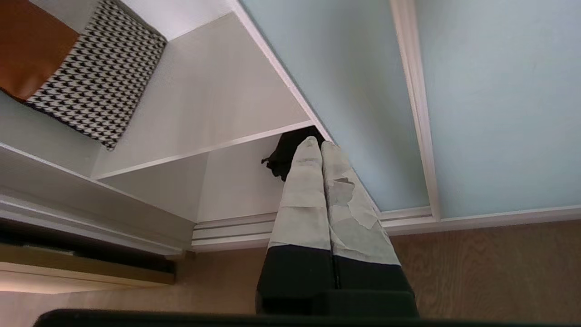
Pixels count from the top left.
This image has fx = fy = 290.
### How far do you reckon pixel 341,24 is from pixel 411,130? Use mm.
234mm

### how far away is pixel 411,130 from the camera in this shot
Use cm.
46.8cm

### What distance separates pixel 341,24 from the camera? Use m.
0.306m

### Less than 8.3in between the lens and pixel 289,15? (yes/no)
no

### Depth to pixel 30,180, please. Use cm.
73.1cm

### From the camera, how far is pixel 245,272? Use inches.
43.7in

